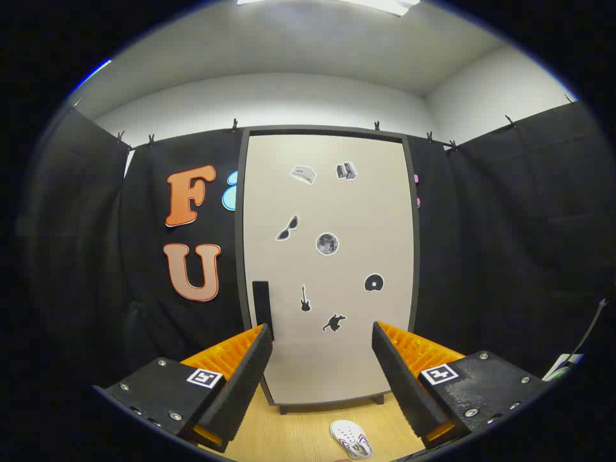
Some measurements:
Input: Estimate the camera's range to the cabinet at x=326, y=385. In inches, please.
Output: Its depth is about 13 in.
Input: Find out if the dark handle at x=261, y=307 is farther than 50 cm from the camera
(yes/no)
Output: No
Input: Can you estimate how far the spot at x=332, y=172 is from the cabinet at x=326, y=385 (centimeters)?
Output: 51 cm or so.
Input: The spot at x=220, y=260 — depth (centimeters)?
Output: 85 cm, roughly.
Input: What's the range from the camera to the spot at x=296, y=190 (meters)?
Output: The camera is 0.37 m from the spot at x=296, y=190.
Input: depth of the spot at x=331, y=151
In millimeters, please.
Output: The depth is 388 mm.
